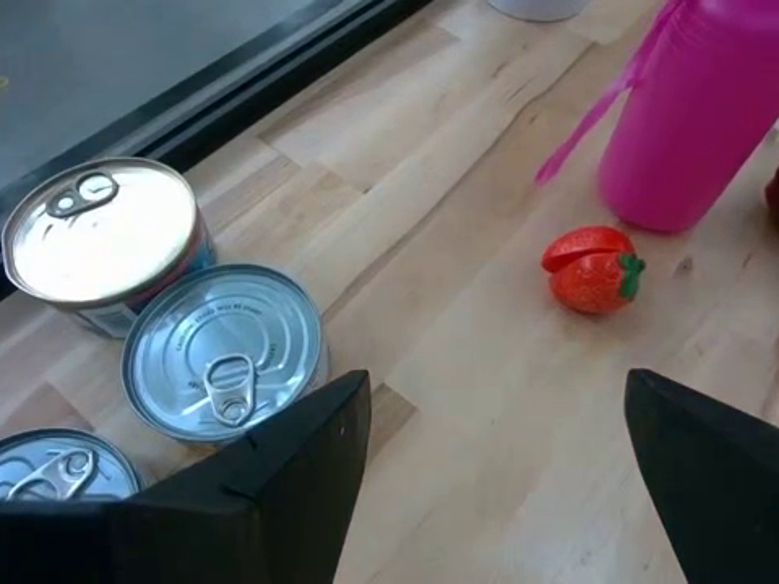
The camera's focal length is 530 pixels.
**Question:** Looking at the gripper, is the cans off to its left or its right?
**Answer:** left

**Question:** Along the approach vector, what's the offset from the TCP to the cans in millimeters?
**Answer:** 112

